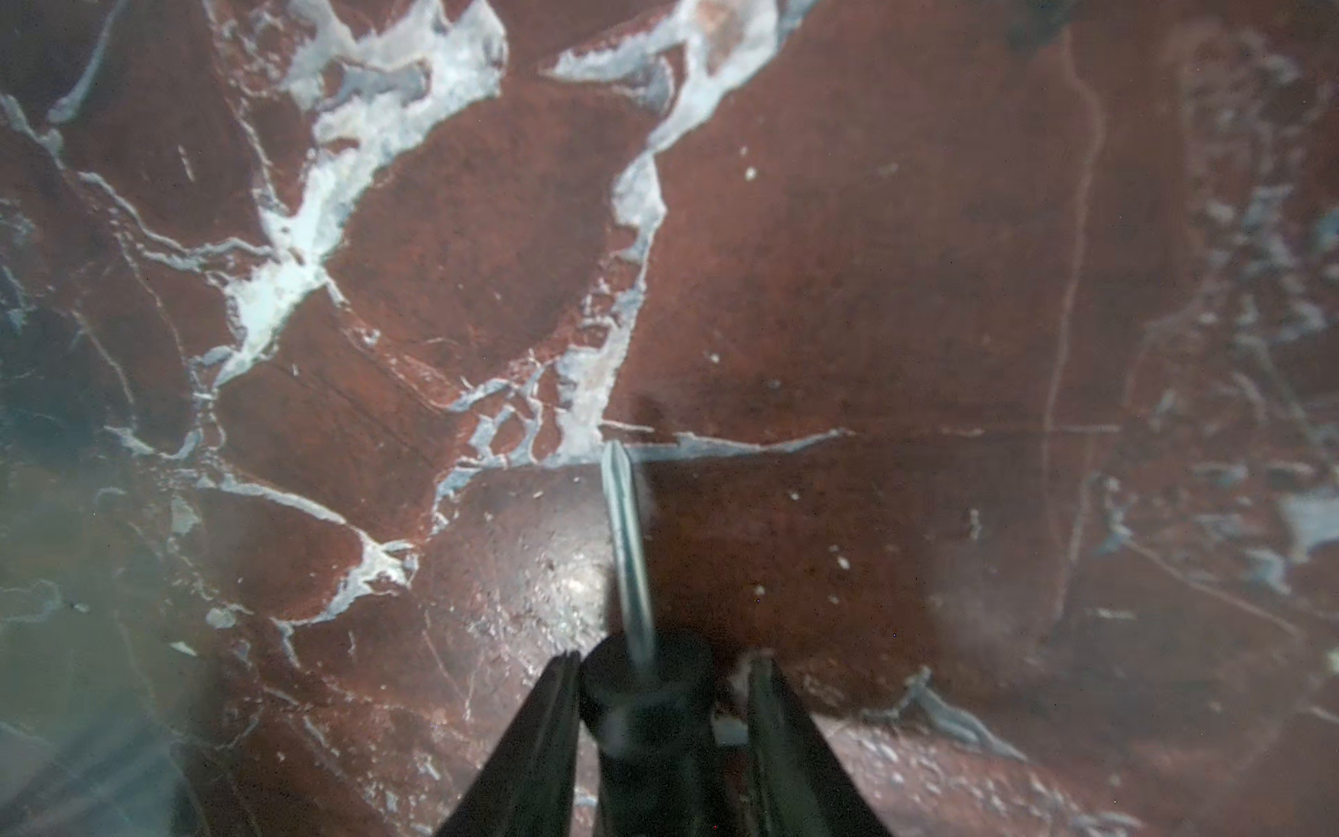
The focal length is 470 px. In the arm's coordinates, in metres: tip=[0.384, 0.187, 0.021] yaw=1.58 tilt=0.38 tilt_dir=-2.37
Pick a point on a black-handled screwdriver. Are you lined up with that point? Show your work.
Black-handled screwdriver: at (630, 552)
Spot straight below the gripper: (661, 681)
Offset right in the image ≈ -0.005 m
Offset up in the image ≈ 0.028 m
Image right, in the arm's axes = (cos(yaw), sin(yaw)) = (cos(1.58), sin(1.58)) = (-0.009, 1.000)
Image up, in the arm's axes = (-sin(yaw), cos(yaw)) = (-1.000, -0.009)
Move = offset right × image right + offset up × image up = -0.005 × (-0.009, 1.000) + 0.028 × (-1.000, -0.009) = (-0.028, -0.005) m
New position = tip + move = (0.384, 0.187) + (-0.028, -0.005) = (0.356, 0.182) m
Length of the move = √((-0.028)² + (-0.005)²) = 0.028 m
Lined up (within 0.02 m)? 0.028 ≥ 0.02, so no
